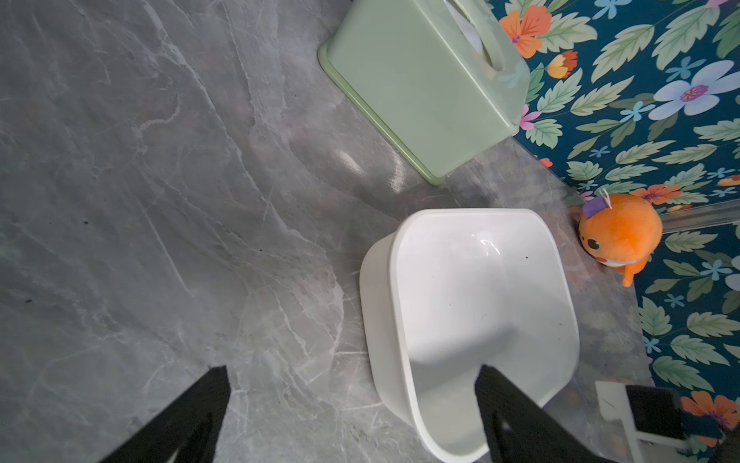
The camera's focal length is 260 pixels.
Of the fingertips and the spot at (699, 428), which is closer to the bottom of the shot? The spot at (699, 428)
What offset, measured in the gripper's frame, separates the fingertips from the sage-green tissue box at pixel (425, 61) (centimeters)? Right 5.7 cm, up 11.1 cm, forward 19.2 cm
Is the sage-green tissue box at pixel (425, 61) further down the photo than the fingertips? No
